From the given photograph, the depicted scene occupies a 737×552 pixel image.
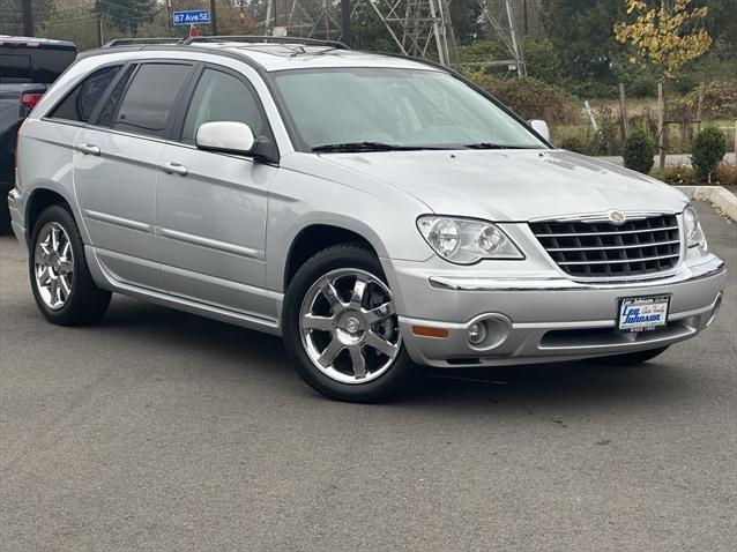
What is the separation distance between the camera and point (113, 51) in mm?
8906

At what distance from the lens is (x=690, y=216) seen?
23.4 ft

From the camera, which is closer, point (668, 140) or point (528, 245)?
point (528, 245)

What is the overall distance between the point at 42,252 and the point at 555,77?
5980cm

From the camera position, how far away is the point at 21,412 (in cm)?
664

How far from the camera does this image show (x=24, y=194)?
907 centimetres

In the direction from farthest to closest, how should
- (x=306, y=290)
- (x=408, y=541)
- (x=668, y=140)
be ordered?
1. (x=668, y=140)
2. (x=306, y=290)
3. (x=408, y=541)

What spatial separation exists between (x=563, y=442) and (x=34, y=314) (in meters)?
4.60

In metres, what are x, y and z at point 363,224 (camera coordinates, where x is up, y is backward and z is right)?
(0.24, -6.54, -0.02)

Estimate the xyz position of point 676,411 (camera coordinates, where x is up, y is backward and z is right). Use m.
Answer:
(-0.65, -6.65, 1.47)

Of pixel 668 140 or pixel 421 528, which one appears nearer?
pixel 421 528

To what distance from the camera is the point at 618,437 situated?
242 inches

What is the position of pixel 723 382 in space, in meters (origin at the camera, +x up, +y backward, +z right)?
(-0.56, -7.25, 1.86)

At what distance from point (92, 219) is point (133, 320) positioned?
108 cm

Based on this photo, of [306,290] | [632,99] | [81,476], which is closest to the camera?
[81,476]

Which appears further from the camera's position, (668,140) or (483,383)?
(668,140)

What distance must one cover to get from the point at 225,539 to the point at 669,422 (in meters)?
2.53

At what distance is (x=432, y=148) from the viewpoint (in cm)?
739

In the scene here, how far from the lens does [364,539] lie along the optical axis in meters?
4.74

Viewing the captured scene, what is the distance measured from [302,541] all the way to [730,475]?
1.85m

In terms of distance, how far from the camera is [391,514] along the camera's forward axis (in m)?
5.02

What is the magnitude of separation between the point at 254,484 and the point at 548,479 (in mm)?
1151

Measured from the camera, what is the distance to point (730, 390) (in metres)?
7.07
